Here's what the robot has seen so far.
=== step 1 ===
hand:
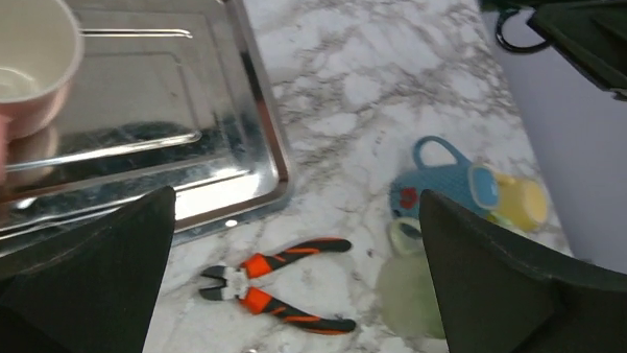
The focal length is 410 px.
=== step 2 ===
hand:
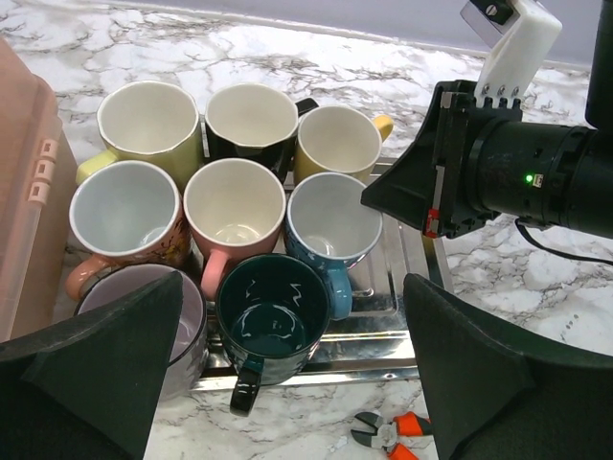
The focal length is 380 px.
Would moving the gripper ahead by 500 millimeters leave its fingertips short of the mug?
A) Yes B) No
B)
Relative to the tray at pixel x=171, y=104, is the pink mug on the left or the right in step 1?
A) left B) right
A)
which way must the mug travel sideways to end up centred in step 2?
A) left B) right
B)
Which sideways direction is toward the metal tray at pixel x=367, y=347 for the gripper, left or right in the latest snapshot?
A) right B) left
A)
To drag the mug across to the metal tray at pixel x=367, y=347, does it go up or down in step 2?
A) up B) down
B)
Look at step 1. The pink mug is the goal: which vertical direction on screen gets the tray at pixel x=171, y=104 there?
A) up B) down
A)
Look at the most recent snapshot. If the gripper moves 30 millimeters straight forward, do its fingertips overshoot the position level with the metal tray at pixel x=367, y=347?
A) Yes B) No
B)
